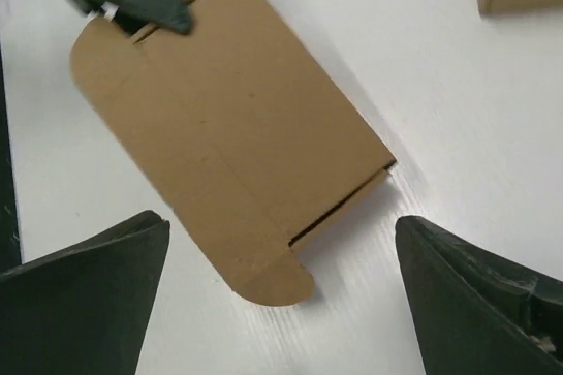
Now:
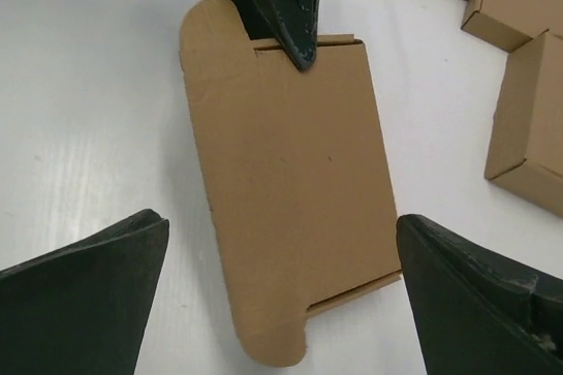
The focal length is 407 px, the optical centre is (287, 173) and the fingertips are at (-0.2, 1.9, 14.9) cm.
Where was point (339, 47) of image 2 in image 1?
out of view
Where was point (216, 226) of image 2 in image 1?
[170, 204]
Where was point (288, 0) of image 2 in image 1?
out of view
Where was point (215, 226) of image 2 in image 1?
[169, 205]
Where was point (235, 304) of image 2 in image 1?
[215, 263]
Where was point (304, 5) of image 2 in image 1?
out of view
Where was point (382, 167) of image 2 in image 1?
[319, 75]
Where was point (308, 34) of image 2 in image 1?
[172, 0]
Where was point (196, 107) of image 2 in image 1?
[110, 119]
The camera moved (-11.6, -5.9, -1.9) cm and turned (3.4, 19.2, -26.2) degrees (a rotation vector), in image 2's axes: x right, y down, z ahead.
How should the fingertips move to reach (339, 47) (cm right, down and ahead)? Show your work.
In image 1: out of view, so can't triangulate
Depth ≈ 28.6 cm
Right of the camera = (x − centre x) × depth / focal length = (339 − 287) × 28.6 / 407 = 3.7 cm
Down from the camera = (y − centre y) × depth / focal length = (47 − 173) × 28.6 / 407 = -8.9 cm
Offset = (right, down, depth) − fingertips = (3.7, -8.9, 28.6) − (-0.2, 1.9, 14.9) = (3.9, -10.8, 13.7) cm
Between the fingers? no
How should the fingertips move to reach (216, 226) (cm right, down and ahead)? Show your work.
In image 1: (170, 204)
Lens distortion: small
Without the rotation = (170, 204) rotated by (-3.4, -19.2, 26.2) degrees = (-4, 136)
Disparity in x = -4 − 216 = -220 px
Pixels from centre = -4 − 287 = -291 px
Depth = (focal length × move right − pixels from centre × move ahead) / disparity = (407 × (-11.6) − (-291) × (-1.9)) / (-220) = (-4721.2 − 552.9) / (-220) = -5274.1 / (-220) = 24.0 cm
Right of the camera = (x − centre x) × depth / focal length = (216 − 287) × 24.0 / 407 = -4.2 cm
Down from the camera = (y − centre y) × depth / focal length = (226 − 173) × 24.0 / 407 = 3.1 cm
Offset = (right, down, depth) − fingertips = (-4.2, 3.1, 24.0) − (-0.2, 1.9, 14.9) = (-4.0, 1.2, 9.1) cm
Between the fingers? no
